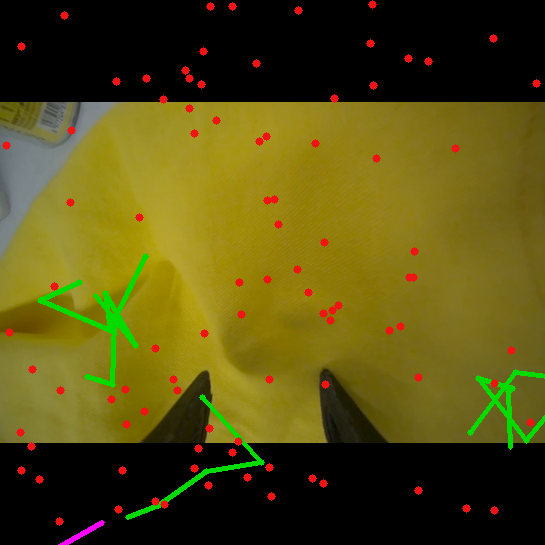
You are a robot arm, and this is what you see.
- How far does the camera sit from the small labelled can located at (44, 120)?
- 0.116 metres
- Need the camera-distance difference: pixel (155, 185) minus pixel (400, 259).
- 0.020 metres
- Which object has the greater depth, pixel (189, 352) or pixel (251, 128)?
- pixel (189, 352)
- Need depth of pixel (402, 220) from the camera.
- 0.074 metres
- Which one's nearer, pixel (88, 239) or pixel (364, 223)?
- pixel (364, 223)
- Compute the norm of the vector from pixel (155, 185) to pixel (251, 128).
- 0.055 metres
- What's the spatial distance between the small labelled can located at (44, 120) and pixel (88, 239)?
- 0.078 metres
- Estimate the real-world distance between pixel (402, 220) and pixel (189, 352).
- 0.126 metres
